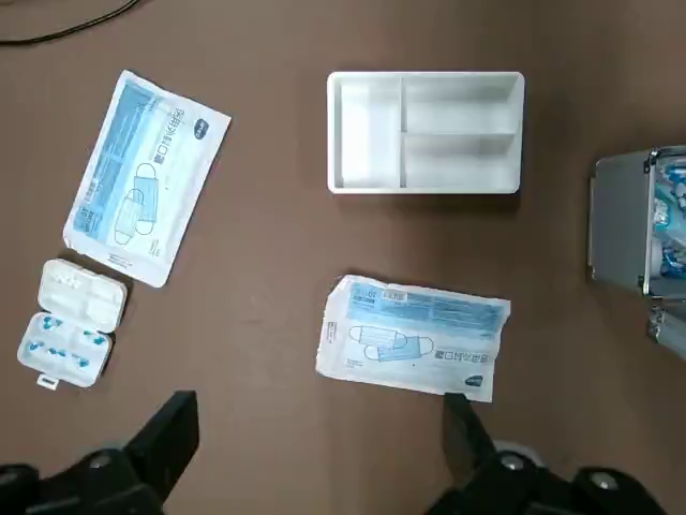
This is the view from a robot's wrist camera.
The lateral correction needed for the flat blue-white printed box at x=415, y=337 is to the right.
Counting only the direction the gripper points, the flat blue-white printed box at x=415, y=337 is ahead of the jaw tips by 39 cm.
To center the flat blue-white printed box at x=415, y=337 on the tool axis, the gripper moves 10 cm to the right and 10 cm down.
